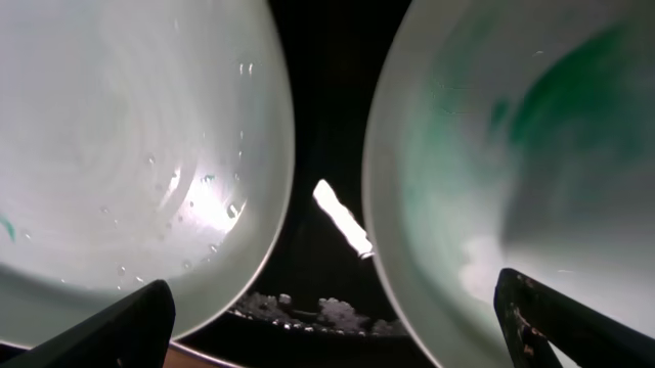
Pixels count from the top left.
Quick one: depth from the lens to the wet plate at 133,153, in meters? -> 0.119 meters
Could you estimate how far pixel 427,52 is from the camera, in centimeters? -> 8.9 centimeters
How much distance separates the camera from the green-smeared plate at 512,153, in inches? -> 3.9 inches
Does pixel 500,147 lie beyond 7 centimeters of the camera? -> yes
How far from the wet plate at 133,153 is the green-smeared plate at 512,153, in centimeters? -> 12.6 centimeters
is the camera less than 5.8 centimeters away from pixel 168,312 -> no
